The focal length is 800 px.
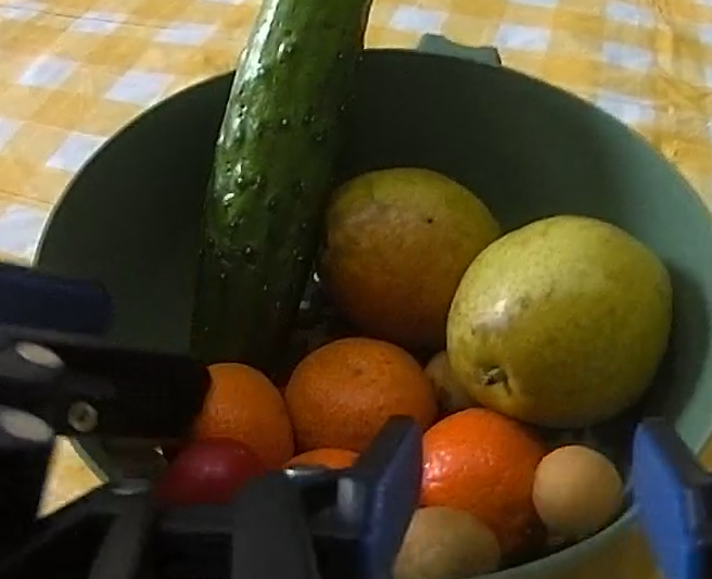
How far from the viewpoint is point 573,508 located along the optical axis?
198 millimetres

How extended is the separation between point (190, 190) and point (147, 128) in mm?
26

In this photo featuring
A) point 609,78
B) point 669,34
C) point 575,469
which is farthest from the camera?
point 669,34

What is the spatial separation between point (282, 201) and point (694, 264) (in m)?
0.125

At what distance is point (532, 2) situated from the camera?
0.471 metres

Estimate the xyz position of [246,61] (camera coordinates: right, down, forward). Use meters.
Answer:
(-0.036, -0.071, 0.249)

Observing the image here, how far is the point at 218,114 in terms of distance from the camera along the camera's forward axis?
0.885ft

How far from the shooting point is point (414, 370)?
9.63 inches

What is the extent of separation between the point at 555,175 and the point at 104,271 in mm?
154

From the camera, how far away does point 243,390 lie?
231 millimetres

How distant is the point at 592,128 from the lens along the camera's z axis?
26.0cm

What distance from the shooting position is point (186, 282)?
0.899 feet

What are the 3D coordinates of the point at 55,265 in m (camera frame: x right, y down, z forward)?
(-0.084, -0.006, 0.217)

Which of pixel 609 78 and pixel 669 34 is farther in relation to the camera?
pixel 669 34

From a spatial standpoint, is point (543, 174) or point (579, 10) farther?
point (579, 10)

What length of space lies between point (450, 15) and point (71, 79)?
222 mm

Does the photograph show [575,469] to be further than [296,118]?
No

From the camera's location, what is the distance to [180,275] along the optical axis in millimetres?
272

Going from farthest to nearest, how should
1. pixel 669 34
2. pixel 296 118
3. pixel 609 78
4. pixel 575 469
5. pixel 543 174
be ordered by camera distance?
pixel 669 34 > pixel 609 78 > pixel 543 174 > pixel 296 118 > pixel 575 469

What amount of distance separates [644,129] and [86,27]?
0.324 m

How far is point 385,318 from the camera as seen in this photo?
257 mm

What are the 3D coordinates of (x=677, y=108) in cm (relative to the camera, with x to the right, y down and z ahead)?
(16.8, -9.6, 39.9)

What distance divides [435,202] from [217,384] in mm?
88
